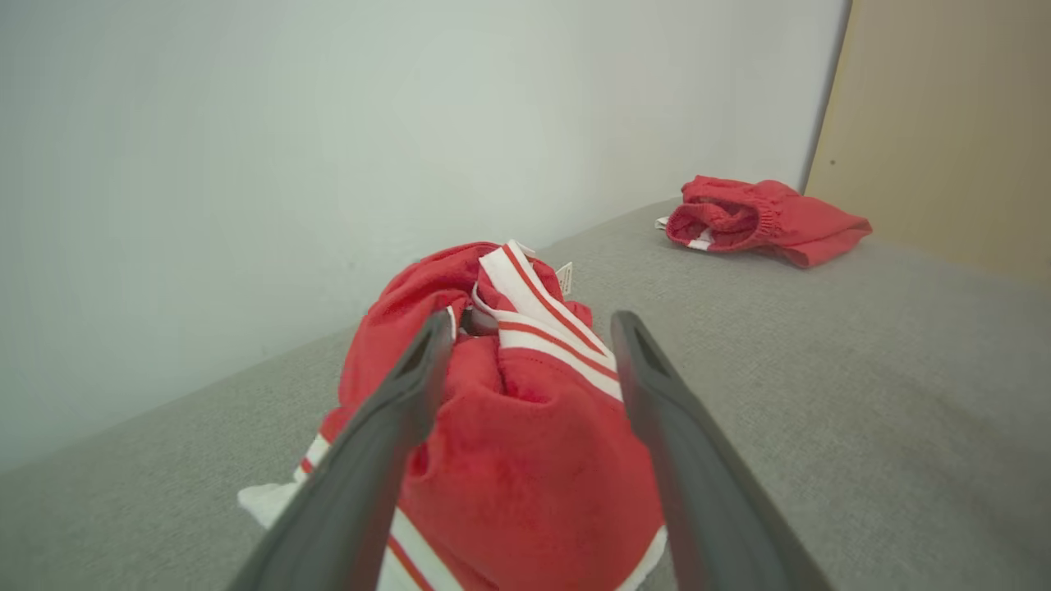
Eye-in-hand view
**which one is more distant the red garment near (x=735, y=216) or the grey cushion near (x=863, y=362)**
red garment

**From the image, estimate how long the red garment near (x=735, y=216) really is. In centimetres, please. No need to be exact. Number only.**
19

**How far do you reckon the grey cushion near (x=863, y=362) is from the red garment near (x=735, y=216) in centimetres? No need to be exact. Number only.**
18

